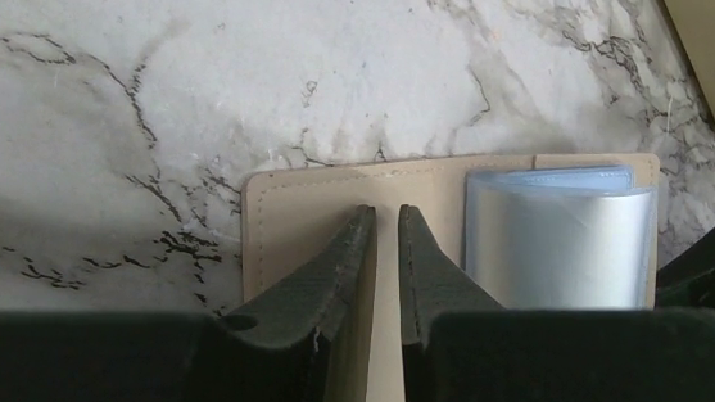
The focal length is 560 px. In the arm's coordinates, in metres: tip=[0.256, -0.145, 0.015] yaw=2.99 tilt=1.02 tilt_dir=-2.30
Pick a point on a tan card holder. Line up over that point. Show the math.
Tan card holder: at (299, 202)
Where the gripper would land: (365, 213)
Gap right in the picture: about -0.022 m
Gap up in the picture: about 0.006 m
Picture right, in the arm's axes = (cos(yaw), sin(yaw)) = (cos(2.99), sin(2.99)) = (-0.989, 0.151)
Picture up, in the arm's axes = (-sin(yaw), cos(yaw)) = (-0.151, -0.989)
Move = gap right * picture right + gap up * picture up = -0.022 * (-0.989, 0.151) + 0.006 * (-0.151, -0.989) = (0.021, -0.009) m
New position = tip + move = (0.256, -0.145) + (0.021, -0.009) = (0.277, -0.154) m
Length of the move = sqrt(0.021^2 + (-0.009)^2) = 0.023 m
Lined up already (within 0.02 m)? 0.023 >= 0.02, so no
